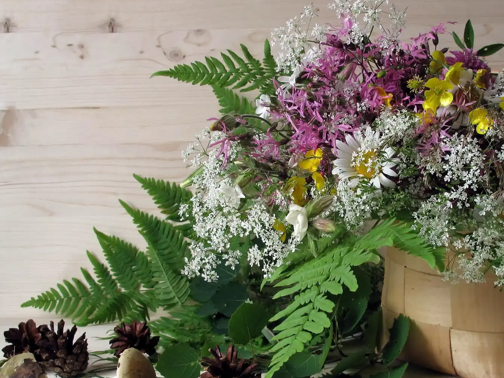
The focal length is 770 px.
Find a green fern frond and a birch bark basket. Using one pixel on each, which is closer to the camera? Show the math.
Green fern frond: pixel (227, 72), depth ≈ 63.9 cm
Birch bark basket: pixel (483, 321), depth ≈ 54.2 cm
Depths: 54.2 < 63.9
Closer to the camera: birch bark basket
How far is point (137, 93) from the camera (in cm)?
76.7
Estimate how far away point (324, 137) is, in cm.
52.9
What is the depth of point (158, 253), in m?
0.695
